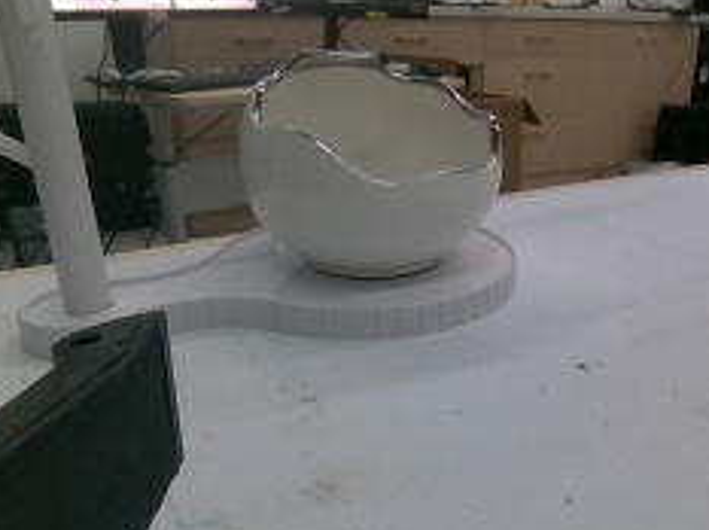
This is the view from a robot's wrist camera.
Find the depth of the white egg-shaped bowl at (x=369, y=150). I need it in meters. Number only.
0.382
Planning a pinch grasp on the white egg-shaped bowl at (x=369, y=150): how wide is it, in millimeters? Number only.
125
